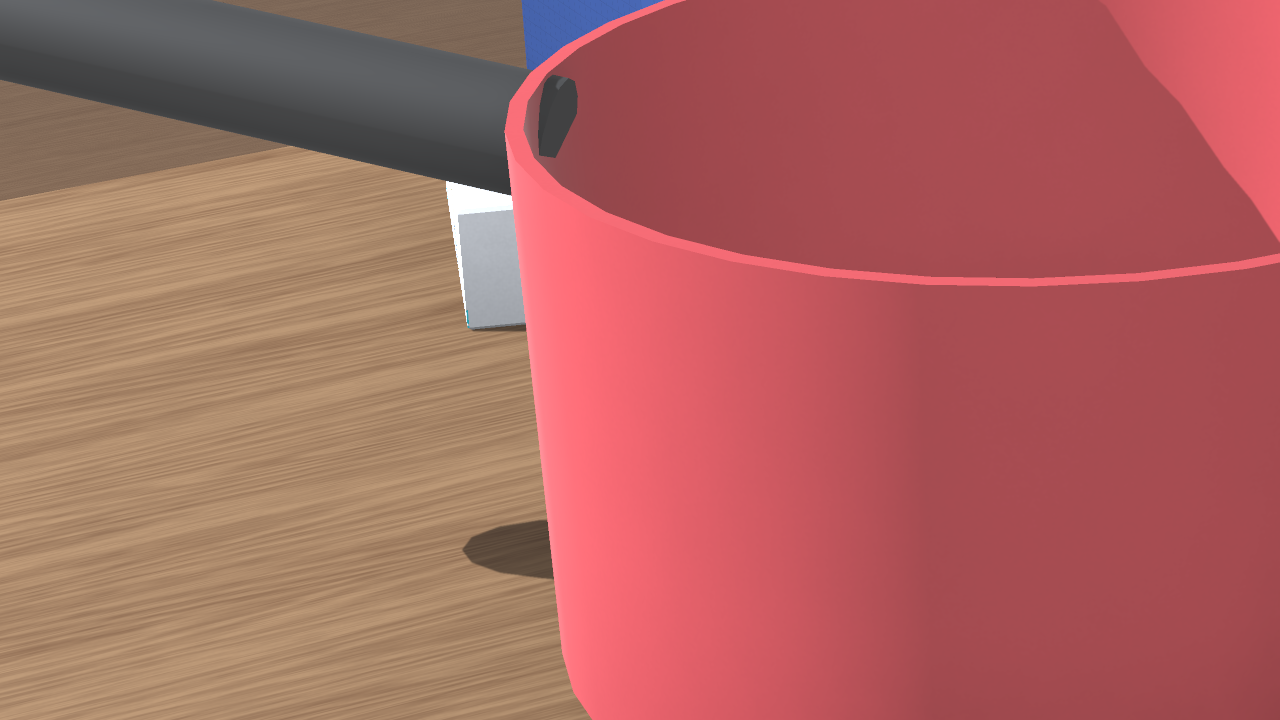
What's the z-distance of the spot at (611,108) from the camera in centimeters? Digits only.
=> 56.3
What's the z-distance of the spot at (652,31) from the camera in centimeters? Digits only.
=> 56.9
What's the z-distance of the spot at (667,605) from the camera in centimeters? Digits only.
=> 49.1
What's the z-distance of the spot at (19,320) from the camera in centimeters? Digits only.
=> 70.8
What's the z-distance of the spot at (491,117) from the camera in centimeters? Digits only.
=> 53.5
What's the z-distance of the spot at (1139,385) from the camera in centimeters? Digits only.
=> 44.4
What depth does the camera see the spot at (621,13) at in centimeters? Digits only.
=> 347.3
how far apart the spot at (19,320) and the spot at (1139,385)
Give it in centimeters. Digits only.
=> 33.5
